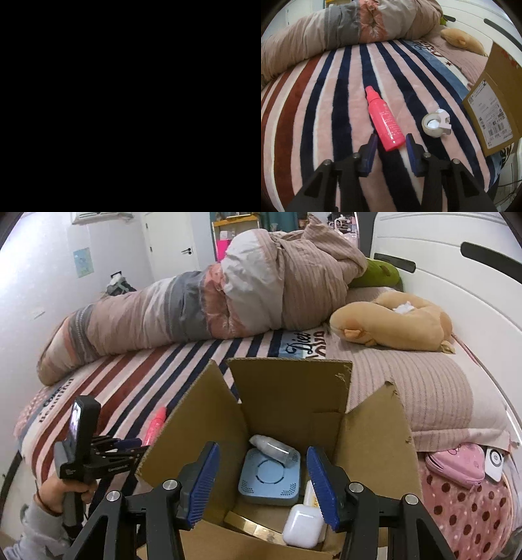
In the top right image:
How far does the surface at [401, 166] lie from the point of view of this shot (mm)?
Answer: Close to 123 mm.
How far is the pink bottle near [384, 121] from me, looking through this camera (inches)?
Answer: Its depth is about 5.4 in.
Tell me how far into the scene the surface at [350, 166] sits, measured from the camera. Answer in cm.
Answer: 6.2 cm or so.
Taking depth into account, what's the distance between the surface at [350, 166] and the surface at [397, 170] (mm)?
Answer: Close to 80 mm.
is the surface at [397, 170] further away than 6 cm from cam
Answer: yes
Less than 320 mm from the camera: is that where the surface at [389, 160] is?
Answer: yes
